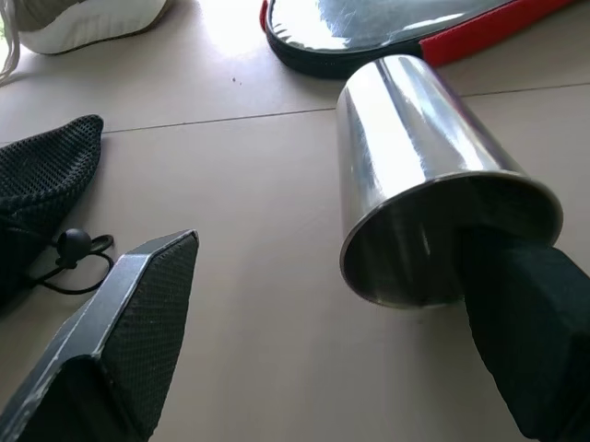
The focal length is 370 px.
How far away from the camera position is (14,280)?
0.188 meters

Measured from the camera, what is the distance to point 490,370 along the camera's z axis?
0.077 meters

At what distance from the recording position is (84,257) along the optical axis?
189mm

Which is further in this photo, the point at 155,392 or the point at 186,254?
the point at 186,254

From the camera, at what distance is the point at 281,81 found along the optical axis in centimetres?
23.9

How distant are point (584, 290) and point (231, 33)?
1.034 ft

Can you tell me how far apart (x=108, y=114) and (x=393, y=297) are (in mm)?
281

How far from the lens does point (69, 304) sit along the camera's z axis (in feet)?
0.593

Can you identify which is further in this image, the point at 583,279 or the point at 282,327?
the point at 282,327

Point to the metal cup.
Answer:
(419, 166)

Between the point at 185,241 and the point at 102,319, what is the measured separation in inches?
1.31

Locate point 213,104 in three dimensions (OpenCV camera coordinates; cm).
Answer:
(-5.4, -8.0, 25.0)

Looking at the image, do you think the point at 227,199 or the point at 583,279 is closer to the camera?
the point at 583,279

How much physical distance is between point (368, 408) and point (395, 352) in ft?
0.061

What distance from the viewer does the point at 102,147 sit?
0.867 ft

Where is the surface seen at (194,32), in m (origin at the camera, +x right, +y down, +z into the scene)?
(-0.089, -0.174, 0.332)

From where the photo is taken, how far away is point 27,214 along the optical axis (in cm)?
19.9

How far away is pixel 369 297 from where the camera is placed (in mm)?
102
